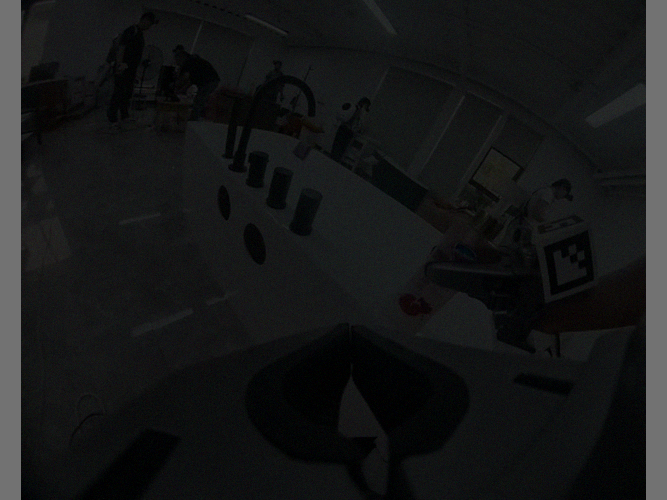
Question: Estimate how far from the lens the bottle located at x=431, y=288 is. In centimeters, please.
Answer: Roughly 22.0 cm.

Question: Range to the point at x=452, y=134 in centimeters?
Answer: Roughly 269.5 cm.

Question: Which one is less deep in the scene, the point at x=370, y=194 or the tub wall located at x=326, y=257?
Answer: The tub wall located at x=326, y=257.

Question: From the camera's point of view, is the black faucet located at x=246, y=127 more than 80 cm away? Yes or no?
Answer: No.

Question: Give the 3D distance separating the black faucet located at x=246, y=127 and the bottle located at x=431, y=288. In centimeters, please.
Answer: Roughly 55.1 cm.

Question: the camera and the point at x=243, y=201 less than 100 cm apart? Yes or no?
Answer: Yes.

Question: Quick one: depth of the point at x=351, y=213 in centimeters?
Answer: Roughly 104.4 cm.

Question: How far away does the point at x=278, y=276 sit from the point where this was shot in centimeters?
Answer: Roughly 41.6 cm.

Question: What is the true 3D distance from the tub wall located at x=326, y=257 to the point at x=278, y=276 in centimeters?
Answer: Roughly 14.4 cm.

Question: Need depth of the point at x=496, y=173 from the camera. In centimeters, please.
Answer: Roughly 252.5 cm.

